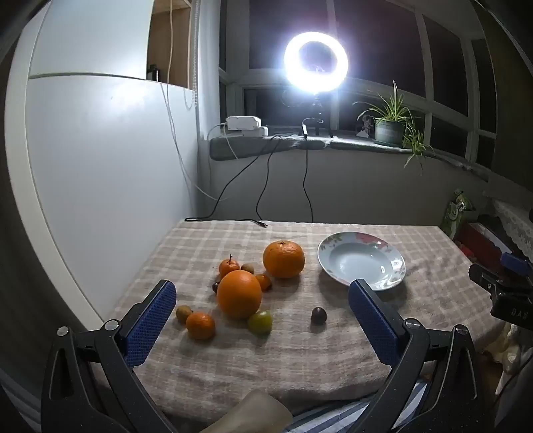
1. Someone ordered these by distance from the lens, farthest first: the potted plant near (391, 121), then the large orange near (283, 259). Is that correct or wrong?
Correct.
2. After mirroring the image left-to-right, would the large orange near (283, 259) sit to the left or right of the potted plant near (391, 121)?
Right.
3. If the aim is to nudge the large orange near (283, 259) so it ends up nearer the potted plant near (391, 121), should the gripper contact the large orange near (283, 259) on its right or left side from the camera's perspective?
Left.
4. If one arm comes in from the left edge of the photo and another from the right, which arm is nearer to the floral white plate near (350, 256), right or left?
Right.
